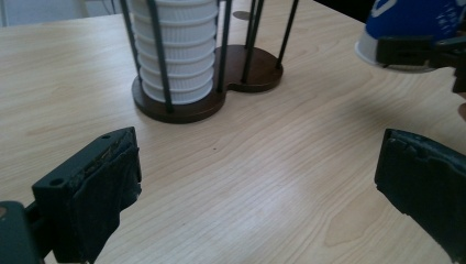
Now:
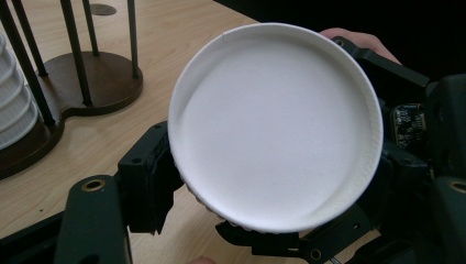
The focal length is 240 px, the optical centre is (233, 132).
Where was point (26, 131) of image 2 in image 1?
[205, 95]
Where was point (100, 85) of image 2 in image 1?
[251, 70]
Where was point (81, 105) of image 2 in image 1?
[239, 82]
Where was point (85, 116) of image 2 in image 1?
[239, 91]
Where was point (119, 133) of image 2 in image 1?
[264, 108]
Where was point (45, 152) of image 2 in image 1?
[215, 111]
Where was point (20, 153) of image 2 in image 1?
[203, 107]
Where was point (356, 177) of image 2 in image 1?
out of view
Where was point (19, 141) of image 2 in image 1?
[202, 99]
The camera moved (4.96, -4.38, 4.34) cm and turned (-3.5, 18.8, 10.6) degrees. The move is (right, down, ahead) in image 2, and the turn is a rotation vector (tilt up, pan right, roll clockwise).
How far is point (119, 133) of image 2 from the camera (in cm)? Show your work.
Same point in image 1: (264, 108)
Lens distortion: small
With the camera's turn undone = (264, 108) rotated by (3.5, -18.8, -10.6) degrees = (178, 95)
Parallax in x = 178 - 119 = 59 px
Pixels from centre = 178 - 233 = -55 px
Depth = (focal length * move right - pixels from centre * move ahead) / parallax = (240 * 4.96 - (-55) * 4.34) / 59 = (1190.4 - (-238.7)) / 59 = 1429.1 / 59 = 24.2 cm
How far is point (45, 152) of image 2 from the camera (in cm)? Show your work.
Same point in image 1: (215, 111)
Lens distortion: small
With the camera's turn undone = (215, 111) rotated by (3.5, -18.8, -10.6) degrees = (125, 105)
Parallax in x = 125 - 45 = 80 px
Pixels from centre = 125 - 233 = -108 px
Depth = (focal length * move right - pixels from centre * move ahead) / parallax = (240 * 4.96 - (-108) * 4.34) / 80 = (1190.4 - (-468.72)) / 80 = 1659.12 / 80 = 20.7 cm
